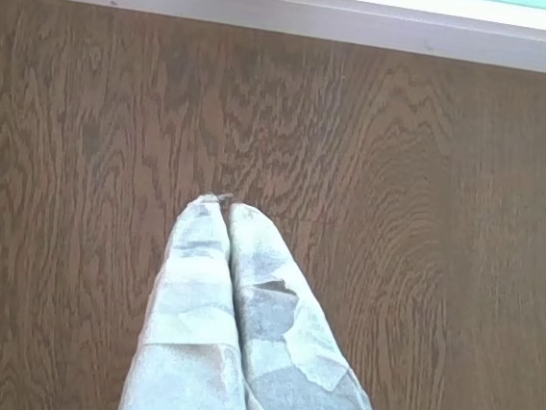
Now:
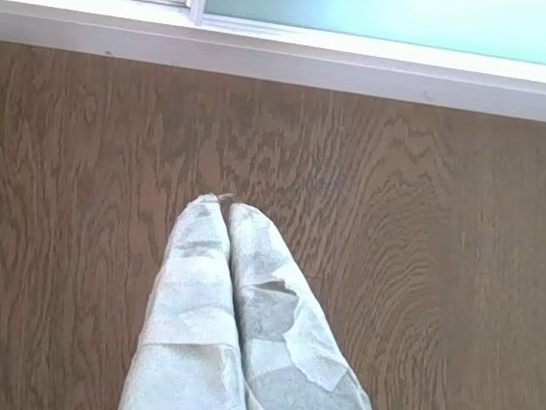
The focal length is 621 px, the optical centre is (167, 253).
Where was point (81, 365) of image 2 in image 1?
[87, 305]
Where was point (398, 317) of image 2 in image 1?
[398, 260]
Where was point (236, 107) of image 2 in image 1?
[239, 56]
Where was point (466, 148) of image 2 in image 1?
[466, 97]
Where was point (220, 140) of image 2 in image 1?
[223, 88]
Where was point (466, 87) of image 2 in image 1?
[466, 35]
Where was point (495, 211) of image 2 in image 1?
[494, 158]
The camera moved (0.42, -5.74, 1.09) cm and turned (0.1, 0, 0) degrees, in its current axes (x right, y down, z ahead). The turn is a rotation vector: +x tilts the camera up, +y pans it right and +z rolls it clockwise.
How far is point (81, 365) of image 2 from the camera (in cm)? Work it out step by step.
Same point in image 1: (87, 305)
Lens distortion: small
Without the rotation = (87, 305) rotated by (-0.1, 0, 0) degrees = (87, 306)
Parallax in y = 306 − 365 = -59 px
Pixels from centre = 306 − 253 = 53 px
Depth = (focal length × move down − pixels from centre × move ahead) ÷ parallax = (621 × (-5.74) − 53 × 1.09) ÷ (-59) = (-3564.54 − 57.77) ÷ (-59) = -3622.31 ÷ (-59) = 61.4 cm
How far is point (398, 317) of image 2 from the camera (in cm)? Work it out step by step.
Same point in image 1: (398, 260)
Lens distortion: small
Without the rotation = (398, 260) rotated by (-0.1, 0, 0) degrees = (398, 261)
Parallax in y = 261 − 317 = -56 px
Pixels from centre = 261 − 253 = 8 px
Depth = (focal length × move down − pixels from centre × move ahead) ÷ parallax = (621 × (-5.74) − 8 × 1.09) ÷ (-56) = (-3564.54 − 8.72) ÷ (-56) = -3573.26 ÷ (-56) = 63.8 cm
